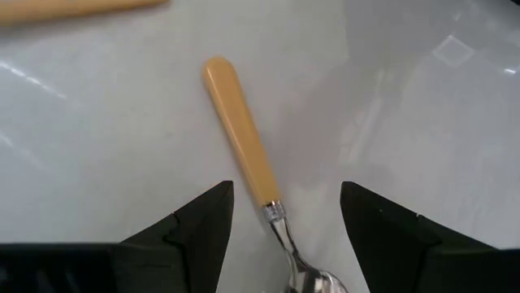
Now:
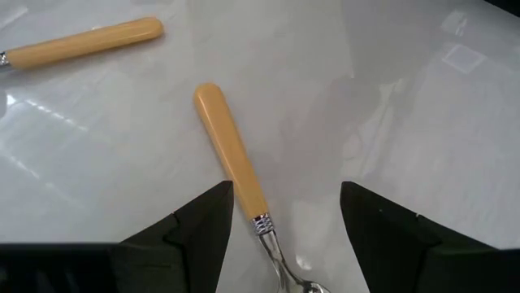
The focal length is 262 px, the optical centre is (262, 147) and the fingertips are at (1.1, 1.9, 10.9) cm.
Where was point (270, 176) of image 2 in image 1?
[277, 156]
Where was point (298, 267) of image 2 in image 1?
[309, 256]
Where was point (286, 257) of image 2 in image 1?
[298, 247]
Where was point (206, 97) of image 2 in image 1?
[216, 72]
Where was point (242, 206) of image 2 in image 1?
[253, 191]
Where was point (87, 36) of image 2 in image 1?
out of view
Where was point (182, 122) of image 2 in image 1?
[187, 97]
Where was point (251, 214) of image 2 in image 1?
[262, 200]
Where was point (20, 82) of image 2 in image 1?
[2, 41]
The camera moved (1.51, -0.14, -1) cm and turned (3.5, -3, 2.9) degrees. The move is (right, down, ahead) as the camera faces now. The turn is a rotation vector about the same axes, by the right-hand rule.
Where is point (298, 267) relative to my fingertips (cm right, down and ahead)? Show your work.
Match in image 1: (309, 256)
Lens distortion: small
Without the rotation = (309, 256) rotated by (-3.5, 3, -2.9) degrees = (331, 274)
Disparity in x = 331 − 298 = 33 px
Pixels from centre = 331 − 262 = 69 px
Depth = (focal length × move right − pixels from centre × move ahead) / disparity = (262 × 1.51 − 69 × (-1)) / 33 = (395.62 − (-69)) / 33 = 464.62 / 33 = 14.1 cm
Right of the camera = (x − centre x) × depth / focal length = (298 − 262) × 14.1 / 262 = 1.9 cm
Down from the camera = (y − centre y) × depth / focal length = (267 − 147) × 14.1 / 262 = 6.5 cm
Offset = (right, down, depth) − fingertips = (1.9, 6.5, 14.1) − (1.1, 1.9, 10.9) = (0.8, 4.6, 3.2) cm
If I closed now, would that point be between the fingertips? no
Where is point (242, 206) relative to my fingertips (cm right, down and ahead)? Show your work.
Match in image 1: (253, 191)
Lens distortion: small
Without the rotation = (253, 191) rotated by (-3.5, 3, -2.9) degrees = (269, 208)
Disparity in x = 269 − 242 = 27 px
Pixels from centre = 269 − 262 = 7 px
Depth = (focal length × move right − pixels from centre × move ahead) / disparity = (262 × 1.51 − 7 × (-1)) / 27 = (395.62 − (-7)) / 27 = 402.62 / 27 = 14.9 cm
Right of the camera = (x − centre x) × depth / focal length = (242 − 262) × 14.9 / 262 = -1.1 cm
Down from the camera = (y − centre y) × depth / focal length = (206 − 147) × 14.9 / 262 = 3.4 cm
Offset = (right, down, depth) − fingertips = (-1.1, 3.4, 14.9) − (1.1, 1.9, 10.9) = (-2.2, 1.5, 4.0) cm
If I closed now, would that point be between the fingertips? no
